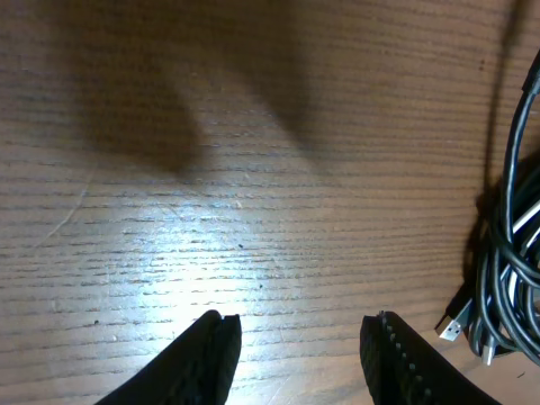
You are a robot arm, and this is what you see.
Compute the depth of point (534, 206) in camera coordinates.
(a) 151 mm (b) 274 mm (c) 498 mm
a
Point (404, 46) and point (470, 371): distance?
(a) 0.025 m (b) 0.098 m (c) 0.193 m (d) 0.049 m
c
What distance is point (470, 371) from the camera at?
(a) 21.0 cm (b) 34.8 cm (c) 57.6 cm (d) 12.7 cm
a
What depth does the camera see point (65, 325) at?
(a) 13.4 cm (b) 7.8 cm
a
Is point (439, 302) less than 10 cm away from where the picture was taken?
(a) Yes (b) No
b
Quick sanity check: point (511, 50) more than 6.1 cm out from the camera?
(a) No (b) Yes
b
